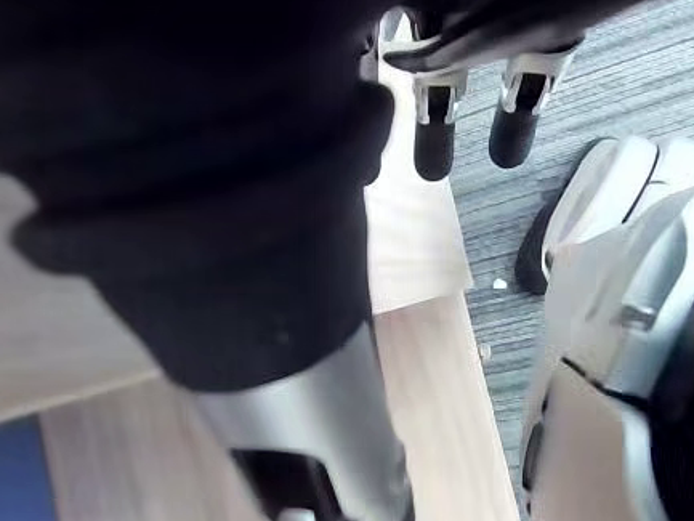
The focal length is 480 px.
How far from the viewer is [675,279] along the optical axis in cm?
6.5

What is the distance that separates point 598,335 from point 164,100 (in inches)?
2.57

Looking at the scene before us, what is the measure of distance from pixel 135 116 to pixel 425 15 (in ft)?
0.170

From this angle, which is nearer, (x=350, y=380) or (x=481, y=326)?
(x=350, y=380)

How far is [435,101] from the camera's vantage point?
0.174 m

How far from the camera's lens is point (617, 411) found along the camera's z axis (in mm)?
61

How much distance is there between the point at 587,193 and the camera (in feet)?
1.710

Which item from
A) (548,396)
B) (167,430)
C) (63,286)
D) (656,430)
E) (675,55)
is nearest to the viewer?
(656,430)

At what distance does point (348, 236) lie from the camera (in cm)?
5.7

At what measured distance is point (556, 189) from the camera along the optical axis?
0.544 m

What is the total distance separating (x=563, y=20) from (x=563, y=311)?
50 millimetres

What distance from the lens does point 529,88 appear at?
0.172 meters

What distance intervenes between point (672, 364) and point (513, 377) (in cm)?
52.7

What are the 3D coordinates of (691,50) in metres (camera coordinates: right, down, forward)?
(0.365, -0.223, 0.504)

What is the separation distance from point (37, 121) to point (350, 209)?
1.18 inches

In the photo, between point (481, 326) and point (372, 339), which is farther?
point (481, 326)

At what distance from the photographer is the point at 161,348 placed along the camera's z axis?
52mm

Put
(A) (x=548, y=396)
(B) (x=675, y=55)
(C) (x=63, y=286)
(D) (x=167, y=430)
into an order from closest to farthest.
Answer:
(A) (x=548, y=396), (C) (x=63, y=286), (D) (x=167, y=430), (B) (x=675, y=55)

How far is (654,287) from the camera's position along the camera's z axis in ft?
0.217

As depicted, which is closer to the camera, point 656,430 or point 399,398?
point 656,430

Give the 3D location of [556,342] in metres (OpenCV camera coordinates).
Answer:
(0.038, 0.015, 0.085)

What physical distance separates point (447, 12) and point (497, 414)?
0.553 meters

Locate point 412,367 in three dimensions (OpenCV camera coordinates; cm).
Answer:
(7.3, 12.0, 53.1)
